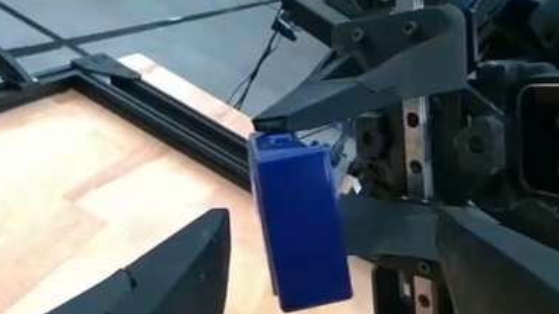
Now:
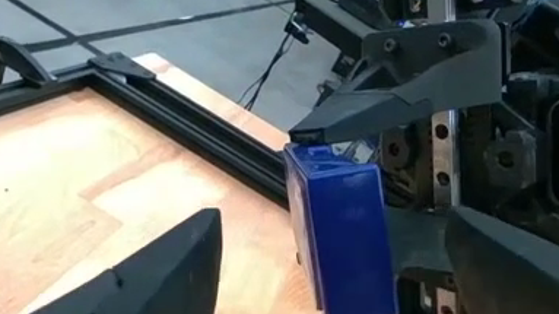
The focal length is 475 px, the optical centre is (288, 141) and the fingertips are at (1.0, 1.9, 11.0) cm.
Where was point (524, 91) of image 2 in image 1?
[493, 77]
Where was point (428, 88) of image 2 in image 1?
[394, 75]
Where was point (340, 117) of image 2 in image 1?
[303, 105]
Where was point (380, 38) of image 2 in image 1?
[348, 28]
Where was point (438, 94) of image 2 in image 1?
[405, 81]
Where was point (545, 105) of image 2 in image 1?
[513, 91]
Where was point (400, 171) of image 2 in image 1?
[376, 161]
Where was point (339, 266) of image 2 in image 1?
[292, 249]
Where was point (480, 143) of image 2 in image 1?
[451, 130]
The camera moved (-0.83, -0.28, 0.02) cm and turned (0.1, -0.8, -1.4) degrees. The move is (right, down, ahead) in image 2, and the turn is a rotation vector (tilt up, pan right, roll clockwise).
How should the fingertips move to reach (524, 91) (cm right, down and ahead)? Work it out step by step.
Match in image 1: (493, 77)
Lens distortion: small
Without the rotation = (493, 77) rotated by (-0.1, 0.8, 1.4) degrees = (502, 83)
Disparity in x = 502 - 524 = -22 px
Pixels from centre = 502 - 288 = 214 px
Depth = (focal length · move right - pixels from centre · move ahead) / disparity = (475 · (-0.83) - 214 · 0.02) / (-22) = (-394.25 - 4.28) / (-22) = -398.53 / (-22) = 18.1 cm
Right of the camera = (x - centre x) · depth / focal length = (524 - 288) · 18.1 / 475 = 9.0 cm
Down from the camera = (y - centre y) · depth / focal length = (91 - 141) · 18.1 / 475 = -1.9 cm
From the fingertips = (right, down, depth) - fingertips = (9.0, -1.9, 18.1) - (1.0, 1.9, 11.0) = (8.0, -3.8, 7.1) cm
Between the fingers? no
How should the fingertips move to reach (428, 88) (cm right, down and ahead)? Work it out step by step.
Match in image 1: (394, 75)
Lens distortion: small
Without the rotation = (394, 75) rotated by (-0.1, 0.8, 1.4) degrees = (403, 78)
Disparity in x = 403 - 428 = -25 px
Pixels from centre = 403 - 288 = 115 px
Depth = (focal length · move right - pixels from centre · move ahead) / disparity = (475 · (-0.83) - 115 · 0.02) / (-25) = (-394.25 - 2.3) / (-25) = -396.55 / (-25) = 15.9 cm
Right of the camera = (x - centre x) · depth / focal length = (428 - 288) · 15.9 / 475 = 4.7 cm
Down from the camera = (y - centre y) · depth / focal length = (88 - 141) · 15.9 / 475 = -1.8 cm
From the fingertips = (right, down, depth) - fingertips = (4.7, -1.8, 15.9) - (1.0, 1.9, 11.0) = (3.7, -3.7, 4.9) cm
Between the fingers? no
